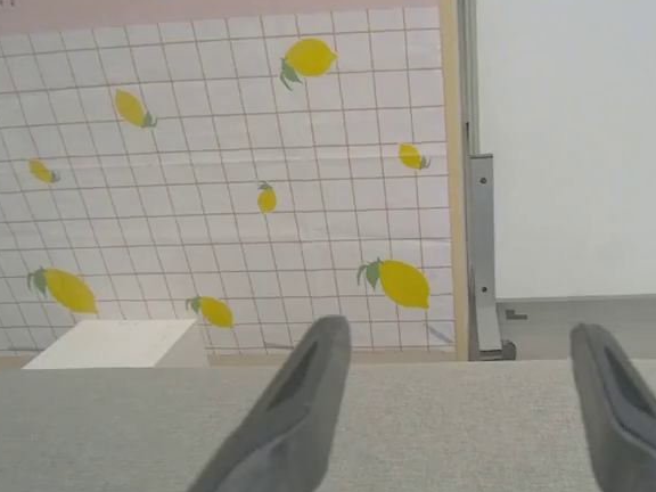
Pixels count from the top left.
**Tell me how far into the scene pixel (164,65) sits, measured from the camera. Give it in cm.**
89.0 cm.

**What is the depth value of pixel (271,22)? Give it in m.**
About 0.831 m from the camera.

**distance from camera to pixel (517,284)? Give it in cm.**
About 106.2 cm.

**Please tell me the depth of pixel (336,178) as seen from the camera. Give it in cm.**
Maybe 88.9 cm.

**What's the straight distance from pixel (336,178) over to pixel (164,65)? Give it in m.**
They're about 0.291 m apart.

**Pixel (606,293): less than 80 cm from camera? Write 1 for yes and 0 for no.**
0

